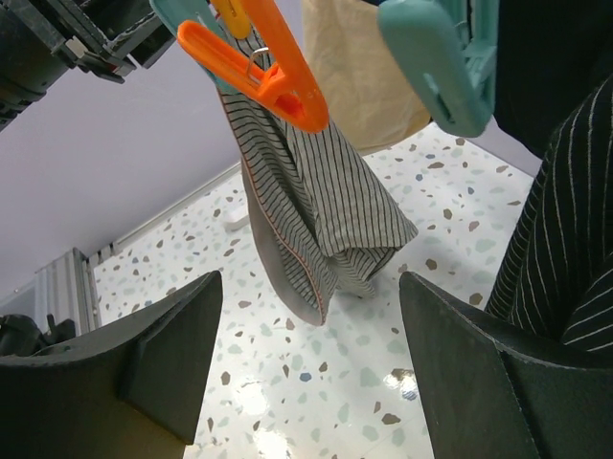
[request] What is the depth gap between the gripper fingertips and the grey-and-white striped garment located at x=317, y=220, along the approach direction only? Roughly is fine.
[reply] roughly 6 inches
